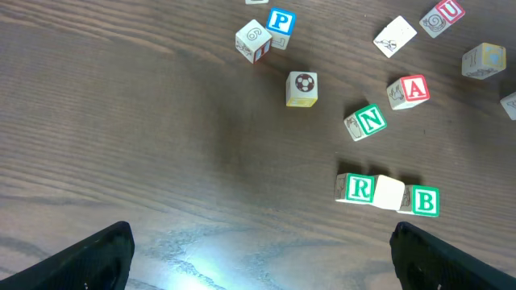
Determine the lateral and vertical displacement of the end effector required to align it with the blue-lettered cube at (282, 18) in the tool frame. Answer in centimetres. 2.6 centimetres to the right / 7.1 centimetres up
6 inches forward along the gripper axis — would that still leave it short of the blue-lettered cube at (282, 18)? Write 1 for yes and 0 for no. 1
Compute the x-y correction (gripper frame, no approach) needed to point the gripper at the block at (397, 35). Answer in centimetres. 16.2 centimetres to the right / 5.4 centimetres up
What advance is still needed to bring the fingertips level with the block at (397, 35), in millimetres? 263 millimetres
